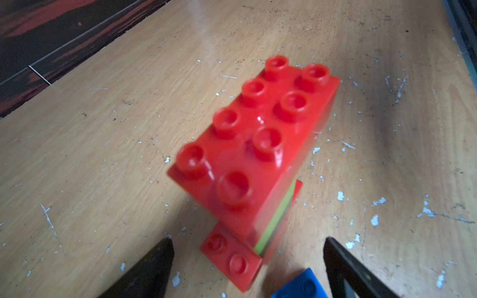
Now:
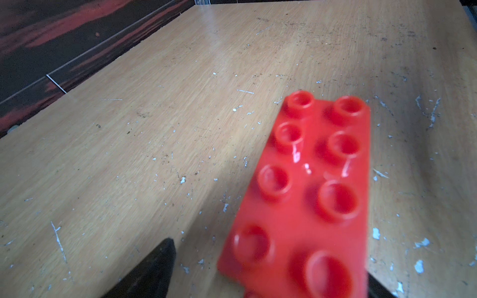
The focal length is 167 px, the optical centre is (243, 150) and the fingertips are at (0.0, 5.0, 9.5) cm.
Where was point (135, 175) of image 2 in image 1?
[121, 158]
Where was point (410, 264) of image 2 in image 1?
[367, 219]
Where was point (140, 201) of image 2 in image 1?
[127, 180]
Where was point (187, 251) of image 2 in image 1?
[171, 221]
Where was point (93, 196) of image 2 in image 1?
[81, 178]
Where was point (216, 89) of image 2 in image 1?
[200, 75]
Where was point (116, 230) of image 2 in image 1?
[104, 207]
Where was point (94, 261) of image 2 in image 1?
[83, 234]
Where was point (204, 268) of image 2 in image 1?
[186, 234]
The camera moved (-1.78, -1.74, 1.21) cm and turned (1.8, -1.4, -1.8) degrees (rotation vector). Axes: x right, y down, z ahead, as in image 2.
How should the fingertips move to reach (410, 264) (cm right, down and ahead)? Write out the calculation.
Match in image 1: (367, 219)
Lens distortion: small
With the camera's turn undone = (367, 219) rotated by (-1.8, 1.4, 1.8) degrees = (373, 231)
Parallax in x = 373 − 410 = -37 px
Pixels from centre = 373 − 243 = 130 px
Depth = (focal length × move right − pixels from centre × move ahead) / parallax = (167 × (-1.78) − 130 × 1.21) / (-37) = (-297.26 − 157.3) / (-37) = -454.56 / (-37) = 12.3 cm
Right of the camera ≈ 12.3 cm
Down from the camera ≈ 7.9 cm
From the fingertips = (right, down, depth) − fingertips = (12.3, 7.9, 12.3) − (0.0, 5.0, 9.5) = (12.3, 2.9, 2.8) cm
Would the fingertips close on that exact spot? no
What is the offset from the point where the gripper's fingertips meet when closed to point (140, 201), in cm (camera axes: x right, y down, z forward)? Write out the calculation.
Match in image 1: (127, 180)
Lens distortion: small, but non-square pixels can throw off triangulation
Estimated depth ≈ 18.0 cm
Right of the camera ≈ -11.1 cm
Down from the camera ≈ 5.1 cm
From the fingertips = (right, down, depth) − fingertips = (-11.1, 5.1, 18.0) − (0.0, 5.0, 9.5) = (-11.1, 0.1, 8.5) cm
Would the fingertips close on that exact spot? no
